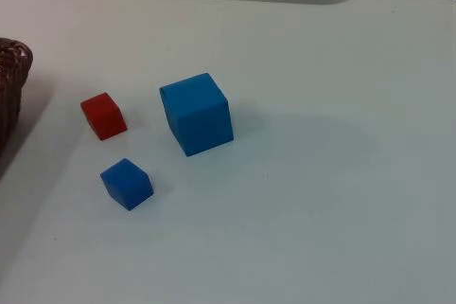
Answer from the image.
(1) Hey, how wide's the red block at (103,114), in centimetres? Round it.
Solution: 3 cm
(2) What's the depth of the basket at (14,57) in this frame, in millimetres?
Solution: 542 mm
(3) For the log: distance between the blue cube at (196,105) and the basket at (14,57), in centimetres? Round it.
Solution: 18 cm
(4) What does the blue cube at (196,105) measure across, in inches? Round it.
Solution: 2 in
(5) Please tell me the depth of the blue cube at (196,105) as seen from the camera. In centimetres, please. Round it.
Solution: 52 cm
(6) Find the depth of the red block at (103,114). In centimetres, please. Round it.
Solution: 55 cm
